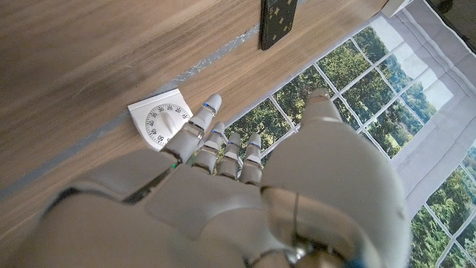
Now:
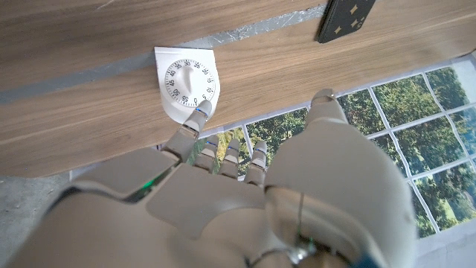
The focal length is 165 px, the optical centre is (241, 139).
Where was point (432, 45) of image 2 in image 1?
[350, 16]
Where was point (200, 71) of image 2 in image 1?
[174, 112]
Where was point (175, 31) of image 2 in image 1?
[142, 88]
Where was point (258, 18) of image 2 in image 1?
[209, 52]
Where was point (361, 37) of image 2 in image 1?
[294, 32]
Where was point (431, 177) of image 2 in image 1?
[375, 120]
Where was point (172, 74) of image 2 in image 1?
[151, 124]
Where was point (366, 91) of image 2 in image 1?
[312, 67]
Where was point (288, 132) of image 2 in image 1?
[260, 124]
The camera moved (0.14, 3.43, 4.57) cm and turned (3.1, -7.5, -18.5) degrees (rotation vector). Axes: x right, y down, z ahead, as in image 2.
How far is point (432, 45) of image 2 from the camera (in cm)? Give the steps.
Same point in image 1: (350, 16)
Lens distortion: small, but non-square pixels can throw off triangulation
Depth by eye ≈ 42.5 cm
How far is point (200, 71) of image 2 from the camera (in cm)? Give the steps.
Same point in image 1: (174, 112)
Lens distortion: small, but non-square pixels can throw off triangulation
Depth by eye ≈ 22.5 cm
